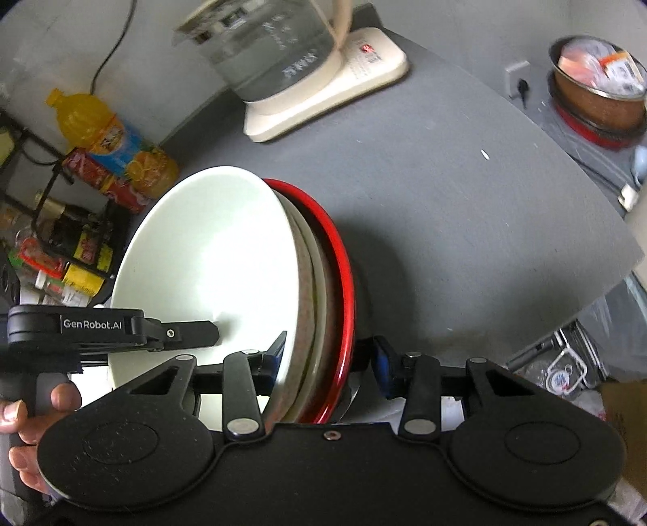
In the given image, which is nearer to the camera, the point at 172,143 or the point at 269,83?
the point at 269,83

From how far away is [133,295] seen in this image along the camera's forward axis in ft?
0.529

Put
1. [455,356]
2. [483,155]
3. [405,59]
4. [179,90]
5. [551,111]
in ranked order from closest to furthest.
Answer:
[455,356] → [483,155] → [405,59] → [179,90] → [551,111]

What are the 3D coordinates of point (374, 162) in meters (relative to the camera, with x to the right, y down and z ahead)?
(0.039, -0.096, 0.265)

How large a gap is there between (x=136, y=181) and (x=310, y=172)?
12.49 inches

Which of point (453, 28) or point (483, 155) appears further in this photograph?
point (453, 28)

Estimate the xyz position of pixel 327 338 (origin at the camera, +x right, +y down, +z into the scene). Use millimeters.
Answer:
(-2, 26, 110)

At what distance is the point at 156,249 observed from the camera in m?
0.167

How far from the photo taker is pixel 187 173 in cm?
43.4

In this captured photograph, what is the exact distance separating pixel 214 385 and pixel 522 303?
18.2 centimetres

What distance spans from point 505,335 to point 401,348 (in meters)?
0.071

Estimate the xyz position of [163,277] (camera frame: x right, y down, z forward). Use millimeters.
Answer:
(-110, 7, 175)

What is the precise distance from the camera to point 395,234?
0.229 meters

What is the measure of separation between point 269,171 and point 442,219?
20.4 cm

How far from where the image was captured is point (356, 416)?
18.8 centimetres

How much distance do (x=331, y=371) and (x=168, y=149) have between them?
51.3 cm

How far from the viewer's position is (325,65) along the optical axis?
0.288 meters

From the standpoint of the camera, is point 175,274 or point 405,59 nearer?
point 175,274

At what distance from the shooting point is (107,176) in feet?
1.299

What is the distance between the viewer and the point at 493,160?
0.695 ft

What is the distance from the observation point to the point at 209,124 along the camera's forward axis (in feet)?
1.459

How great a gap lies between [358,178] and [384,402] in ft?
0.621

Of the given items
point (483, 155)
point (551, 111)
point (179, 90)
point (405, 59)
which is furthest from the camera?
point (551, 111)
